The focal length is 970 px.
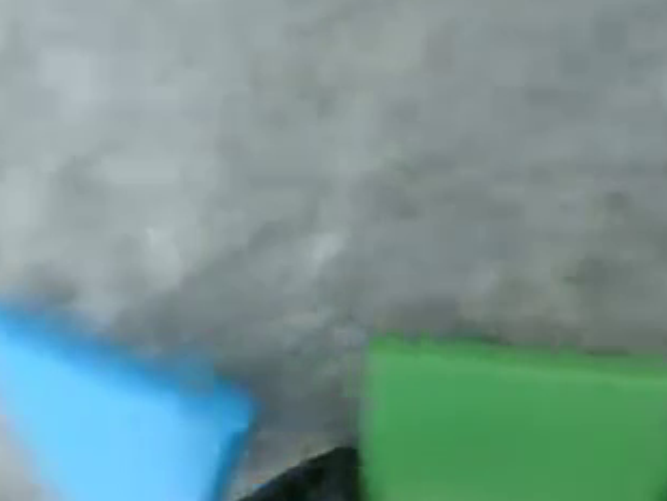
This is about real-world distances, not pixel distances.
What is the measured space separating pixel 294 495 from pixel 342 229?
3.1 centimetres

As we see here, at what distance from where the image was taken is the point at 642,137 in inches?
4.17

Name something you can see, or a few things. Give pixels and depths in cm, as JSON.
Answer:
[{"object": "green square", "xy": [519, 491], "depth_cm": 10.9}]

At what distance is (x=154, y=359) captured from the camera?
0.395 ft

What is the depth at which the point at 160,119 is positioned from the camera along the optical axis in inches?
4.51

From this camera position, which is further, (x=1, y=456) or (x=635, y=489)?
(x=1, y=456)

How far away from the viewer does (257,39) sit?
0.364ft

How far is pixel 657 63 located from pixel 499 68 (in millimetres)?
17

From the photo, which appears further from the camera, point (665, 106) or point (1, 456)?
point (1, 456)

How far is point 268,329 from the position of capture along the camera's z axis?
117 mm

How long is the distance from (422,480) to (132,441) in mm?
34

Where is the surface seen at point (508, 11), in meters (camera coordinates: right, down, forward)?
(0.019, -0.026, 0.106)

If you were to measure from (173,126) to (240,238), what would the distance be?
0.01m

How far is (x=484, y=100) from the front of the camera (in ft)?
0.35

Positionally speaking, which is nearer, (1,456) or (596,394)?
(596,394)

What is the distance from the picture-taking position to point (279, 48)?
111 mm

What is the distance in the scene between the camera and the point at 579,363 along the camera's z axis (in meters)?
0.11

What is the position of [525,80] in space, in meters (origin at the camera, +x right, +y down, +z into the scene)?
(0.021, -0.019, 0.107)
